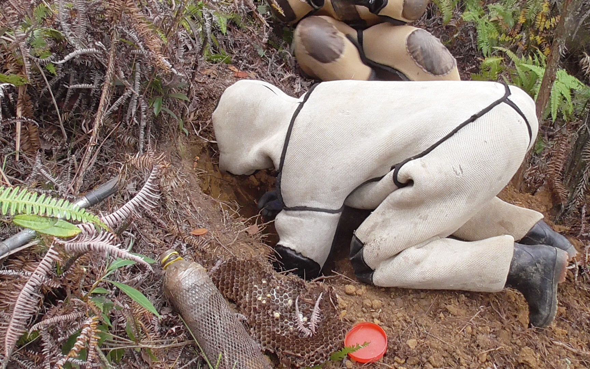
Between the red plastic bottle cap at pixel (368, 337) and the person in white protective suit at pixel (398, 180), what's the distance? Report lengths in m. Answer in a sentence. The straight-line distance between the red plastic bottle cap at pixel (368, 337) and the person in white protective suit at pixel (398, 180) is 0.47 m.
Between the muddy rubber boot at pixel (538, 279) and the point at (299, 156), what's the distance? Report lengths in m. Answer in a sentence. The straight-line distance between the muddy rubber boot at pixel (538, 279) and the point at (299, 156) is 0.82 m.
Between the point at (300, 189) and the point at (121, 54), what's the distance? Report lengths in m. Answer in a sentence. The straight-line distance between the point at (300, 189) and the point at (121, 54) is 0.70 m.
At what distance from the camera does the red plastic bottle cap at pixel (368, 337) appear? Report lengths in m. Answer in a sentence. The z-distance from the camera to the red plastic bottle cap at pixel (368, 337) is 1.72 m.
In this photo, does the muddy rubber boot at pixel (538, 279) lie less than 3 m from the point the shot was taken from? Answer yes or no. Yes.
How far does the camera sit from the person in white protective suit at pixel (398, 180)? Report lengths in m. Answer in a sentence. Looking through the camera, the person in white protective suit at pixel (398, 180) is about 1.74 m away.
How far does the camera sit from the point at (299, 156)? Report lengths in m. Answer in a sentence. From where the picture was taken, the point at (299, 156) is about 1.86 m away.
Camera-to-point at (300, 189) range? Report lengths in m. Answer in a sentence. The point at (300, 189) sits 1.87 m from the camera.
